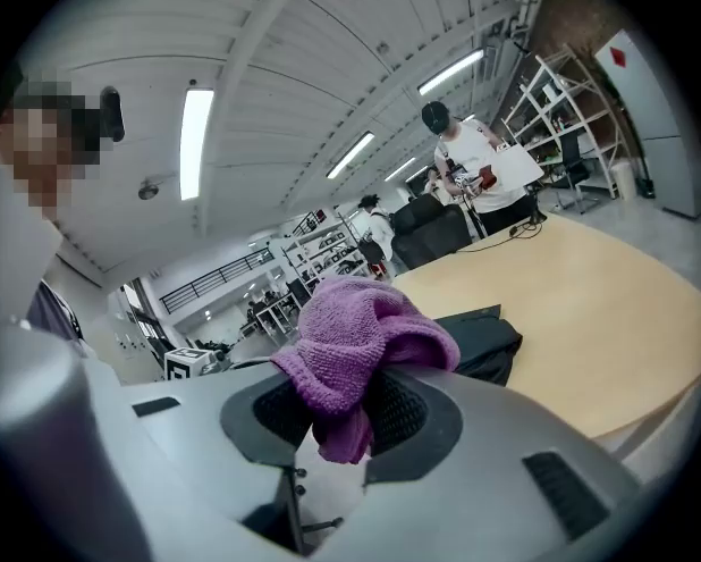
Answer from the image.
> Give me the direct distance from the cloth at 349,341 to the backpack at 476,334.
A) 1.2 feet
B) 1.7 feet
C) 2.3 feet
A)
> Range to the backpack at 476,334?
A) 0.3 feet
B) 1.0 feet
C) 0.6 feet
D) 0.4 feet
B)
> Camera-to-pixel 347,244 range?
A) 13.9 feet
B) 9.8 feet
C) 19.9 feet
A)
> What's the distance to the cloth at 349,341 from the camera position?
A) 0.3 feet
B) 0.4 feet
A)
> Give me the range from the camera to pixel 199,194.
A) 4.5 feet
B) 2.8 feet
A)
